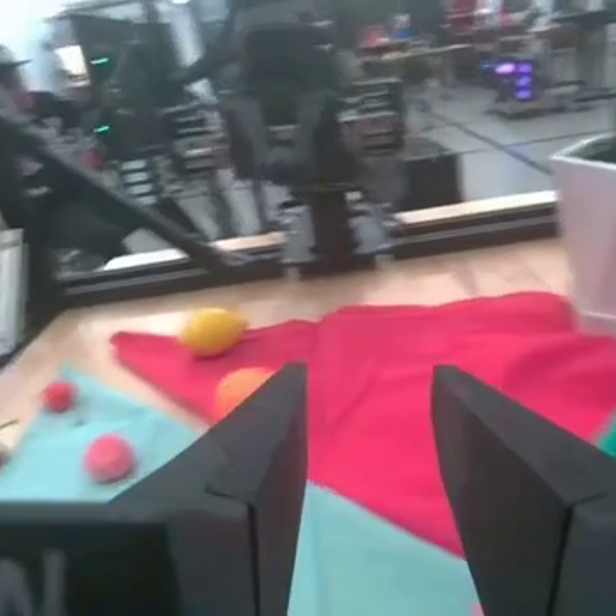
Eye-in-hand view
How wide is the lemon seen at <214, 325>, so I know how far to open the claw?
4.4 centimetres

